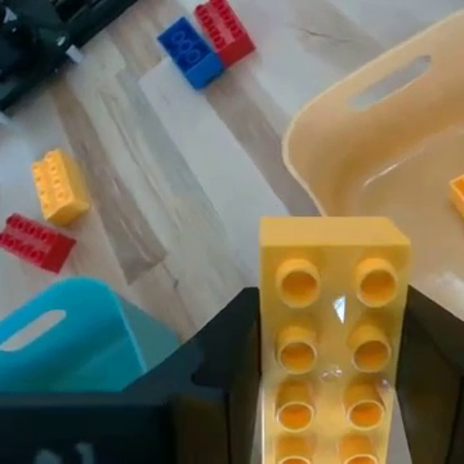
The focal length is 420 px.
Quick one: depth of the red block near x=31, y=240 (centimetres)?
It's about 34.2 cm away.
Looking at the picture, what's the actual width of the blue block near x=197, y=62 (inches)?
Approximately 1.2 in.
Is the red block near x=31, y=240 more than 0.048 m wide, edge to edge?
no
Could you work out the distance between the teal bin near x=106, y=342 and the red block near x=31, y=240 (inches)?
Close to 4.9 in.
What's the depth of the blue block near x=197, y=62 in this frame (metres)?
About 0.348 m.
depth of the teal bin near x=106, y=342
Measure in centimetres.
28.5 cm.
